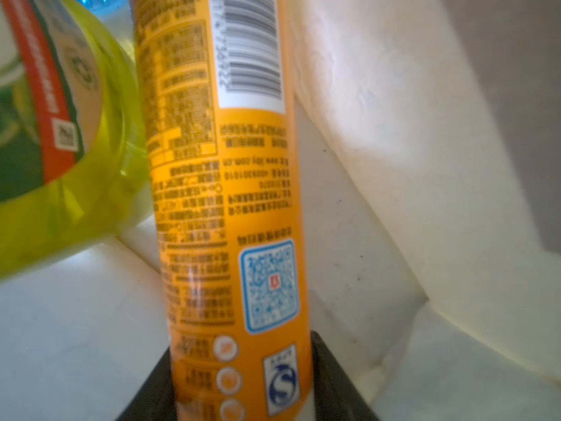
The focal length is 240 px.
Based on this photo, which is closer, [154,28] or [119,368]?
[154,28]

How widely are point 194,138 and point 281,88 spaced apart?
0.089 feet

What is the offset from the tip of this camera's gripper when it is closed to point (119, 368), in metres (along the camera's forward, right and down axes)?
(0.019, -0.073, 0.026)

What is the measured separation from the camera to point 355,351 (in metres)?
0.125

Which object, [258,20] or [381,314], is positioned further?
[381,314]

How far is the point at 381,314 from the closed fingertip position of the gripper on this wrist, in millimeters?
71

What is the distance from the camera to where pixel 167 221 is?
0.058m

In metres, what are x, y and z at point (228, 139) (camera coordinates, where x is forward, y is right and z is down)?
(0.055, -0.013, -0.016)

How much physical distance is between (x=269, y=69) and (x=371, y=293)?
111 mm

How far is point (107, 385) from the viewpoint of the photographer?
0.113 metres

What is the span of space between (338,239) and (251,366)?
0.257ft

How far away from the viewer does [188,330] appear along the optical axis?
5.7 cm

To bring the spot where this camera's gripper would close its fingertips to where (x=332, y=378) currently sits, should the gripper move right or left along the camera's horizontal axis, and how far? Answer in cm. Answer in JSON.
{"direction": "right", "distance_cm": 2.4}

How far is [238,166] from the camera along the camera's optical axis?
0.055 m

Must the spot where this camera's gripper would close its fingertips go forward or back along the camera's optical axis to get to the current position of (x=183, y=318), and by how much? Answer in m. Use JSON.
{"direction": "back", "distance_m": 0.037}

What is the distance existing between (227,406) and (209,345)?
14 mm

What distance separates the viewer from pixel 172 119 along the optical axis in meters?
0.055

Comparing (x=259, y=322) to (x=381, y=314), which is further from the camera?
(x=381, y=314)

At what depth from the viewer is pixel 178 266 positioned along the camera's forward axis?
2.25 inches

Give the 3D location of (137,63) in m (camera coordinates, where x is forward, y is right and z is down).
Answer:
(0.061, -0.040, -0.038)

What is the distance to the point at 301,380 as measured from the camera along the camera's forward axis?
64 mm

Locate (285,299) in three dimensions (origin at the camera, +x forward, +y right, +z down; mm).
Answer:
(61, 1, 21)

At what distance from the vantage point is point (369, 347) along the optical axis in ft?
0.416

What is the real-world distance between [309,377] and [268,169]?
5.5 centimetres

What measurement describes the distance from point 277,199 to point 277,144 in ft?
0.044
